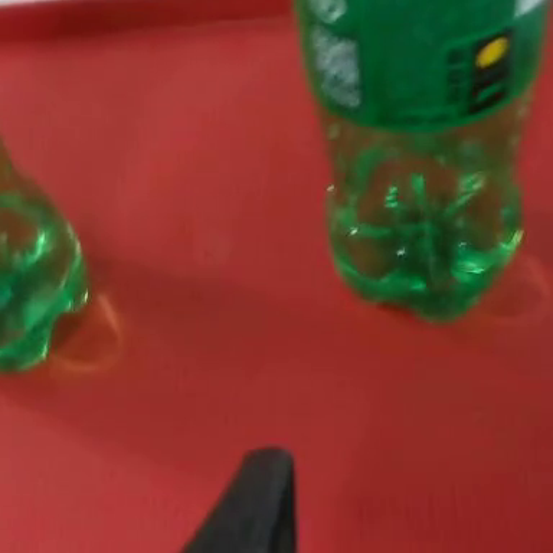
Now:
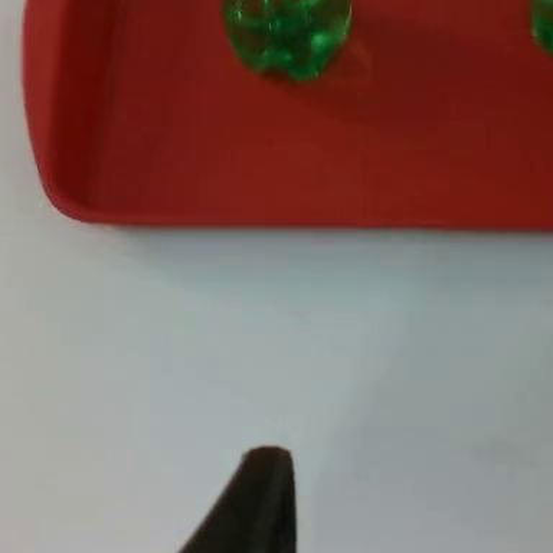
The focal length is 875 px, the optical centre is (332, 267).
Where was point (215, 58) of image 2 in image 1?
out of view
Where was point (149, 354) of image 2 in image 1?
out of view
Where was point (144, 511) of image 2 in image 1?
out of view
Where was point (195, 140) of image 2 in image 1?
out of view
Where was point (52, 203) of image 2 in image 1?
out of view
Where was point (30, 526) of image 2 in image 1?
out of view
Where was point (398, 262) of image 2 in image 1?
out of view
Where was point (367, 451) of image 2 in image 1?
out of view
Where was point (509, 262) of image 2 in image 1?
out of view
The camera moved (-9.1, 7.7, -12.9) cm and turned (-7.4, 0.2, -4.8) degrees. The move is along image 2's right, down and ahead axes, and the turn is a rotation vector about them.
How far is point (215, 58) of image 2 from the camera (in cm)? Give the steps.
In image 1: out of view, so can't triangulate
Depth: about 43.3 cm
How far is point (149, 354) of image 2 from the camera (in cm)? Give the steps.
In image 1: out of view, so can't triangulate
Depth: about 37.0 cm
